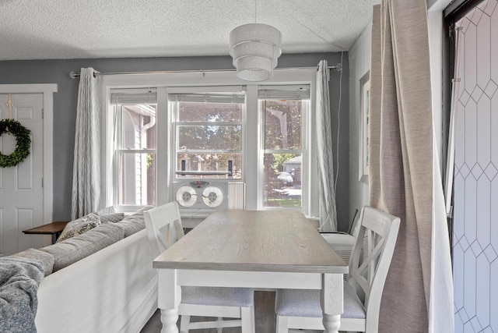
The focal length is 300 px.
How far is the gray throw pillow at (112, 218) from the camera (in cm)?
262.3
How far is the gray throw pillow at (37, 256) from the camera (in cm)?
126.9
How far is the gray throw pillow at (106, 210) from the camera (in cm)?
297.9
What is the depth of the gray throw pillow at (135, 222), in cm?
218.7
